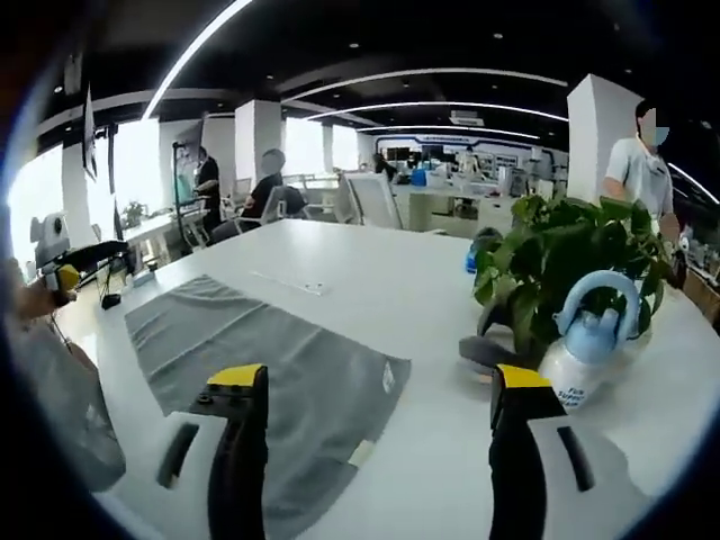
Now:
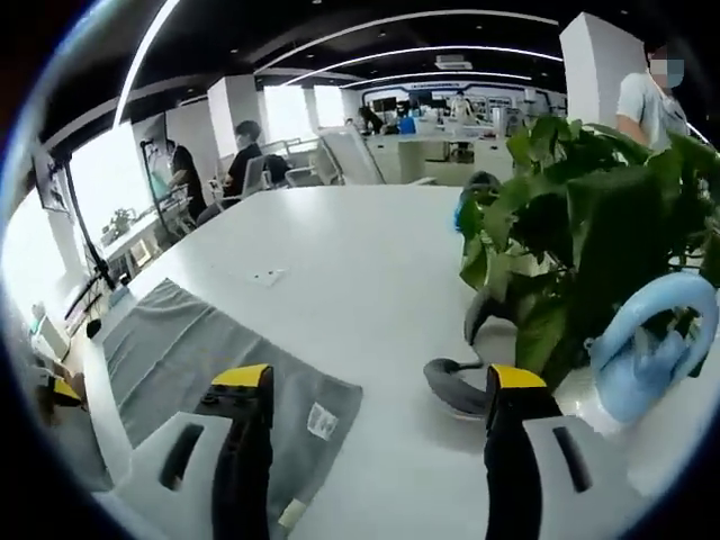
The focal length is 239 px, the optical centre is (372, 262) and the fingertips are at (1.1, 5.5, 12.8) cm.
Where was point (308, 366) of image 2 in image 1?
[366, 347]
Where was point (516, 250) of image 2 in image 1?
[511, 275]
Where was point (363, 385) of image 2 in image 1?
[410, 359]
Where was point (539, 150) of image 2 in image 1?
[528, 215]
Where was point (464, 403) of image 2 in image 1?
[491, 358]
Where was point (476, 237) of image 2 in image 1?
[486, 272]
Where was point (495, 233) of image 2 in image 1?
[500, 265]
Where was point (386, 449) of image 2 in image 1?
[433, 399]
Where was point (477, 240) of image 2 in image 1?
[487, 274]
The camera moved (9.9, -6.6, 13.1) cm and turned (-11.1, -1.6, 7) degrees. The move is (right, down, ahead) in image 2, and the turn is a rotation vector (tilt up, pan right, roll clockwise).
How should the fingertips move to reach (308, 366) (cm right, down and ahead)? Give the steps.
Match in image 1: (366, 347)
Lens distortion: too large to triangulate
Estimated depth ~ 28.3 cm
Right of the camera ~ -8.3 cm
Down from the camera ~ 13.6 cm
From the fingertips = (right, down, depth) - fingertips = (-8.3, 13.6, 28.3) - (1.1, 5.5, 12.8) = (-9.4, 8.1, 15.5) cm
Between the fingers? no
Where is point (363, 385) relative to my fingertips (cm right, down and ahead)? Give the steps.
Match in image 1: (410, 359)
Lens distortion: small
Without the rotation = (410, 359) rotated by (11.1, 1.6, -7) degrees = (423, 304)
Disparity in y = 304 - 385 = -81 px
Pixels from centre = 304 - 262 = 42 px
Depth = (focal length * move down - pixels from centre * move ahead) / disparity = (239 * (-6.6) - 42 * 13.1) / (-81) = (-1577.4 - 550.2) / (-81) = -2127.6 / (-81) = 26.3 cm
Right of the camera ~ -1.0 cm
Down from the camera ~ 15.0 cm
From the fingertips = (right, down, depth) - fingertips = (-1.0, 15.0, 26.3) - (1.1, 5.5, 12.8) = (-2.1, 9.5, 13.5) cm
Between the fingers? no
